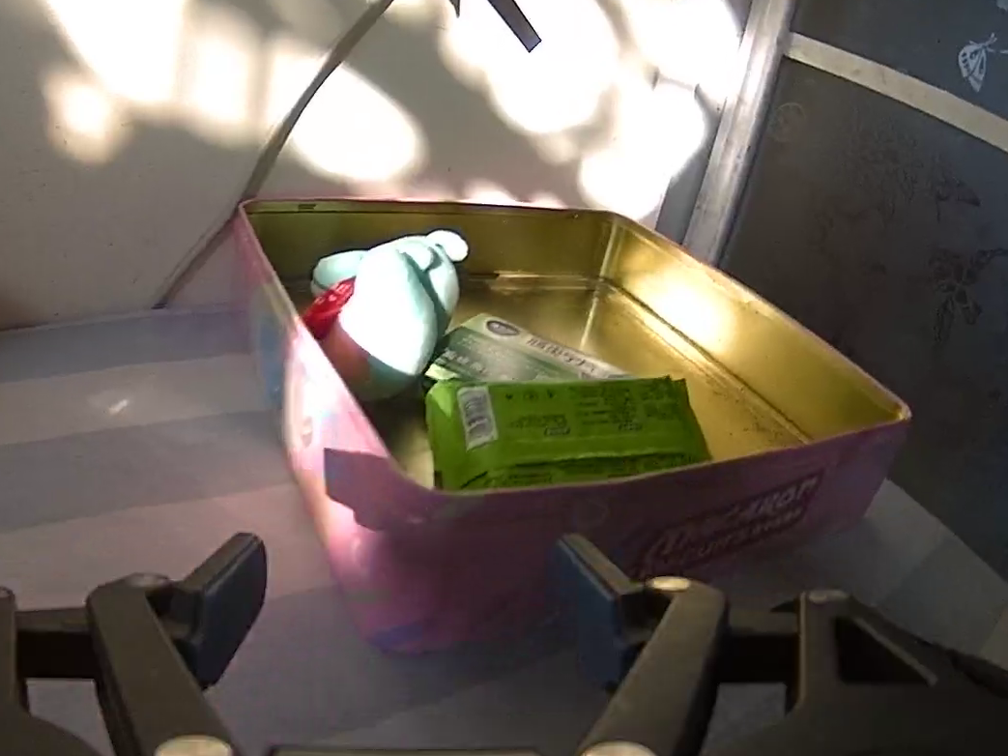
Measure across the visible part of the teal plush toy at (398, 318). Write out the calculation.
Real size ≈ 6.7 cm
Endpoints: (383, 244), (412, 383)
Size in the image = √((412 - 383)² + (383 - 244)²) = 142 px
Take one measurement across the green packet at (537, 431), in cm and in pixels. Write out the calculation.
Real size ≈ 12.2 cm
Endpoints: (429, 436), (699, 426)
Size in the image = √((699 - 429)² + (436 - 426)²) = 270 px
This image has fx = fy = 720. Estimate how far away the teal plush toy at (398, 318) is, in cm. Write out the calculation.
Depth = focal length · real size / size in the image = 720 · 6.7 / 142 = 34.0 cm
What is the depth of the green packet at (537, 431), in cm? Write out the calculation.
Depth = focal length · real size / size in the image = 720 · 12.2 / 270 = 32.5 cm
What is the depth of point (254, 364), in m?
0.395
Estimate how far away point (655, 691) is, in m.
0.071
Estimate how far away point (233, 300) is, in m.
0.452
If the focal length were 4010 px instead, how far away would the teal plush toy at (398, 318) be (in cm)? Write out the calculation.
Depth = focal length · real size / size in the image = 4010 · 6.7 / 142 = 189.2 cm
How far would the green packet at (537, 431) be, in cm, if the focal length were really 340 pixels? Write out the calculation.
Depth = focal length · real size / size in the image = 340 · 12.2 / 270 = 15.4 cm
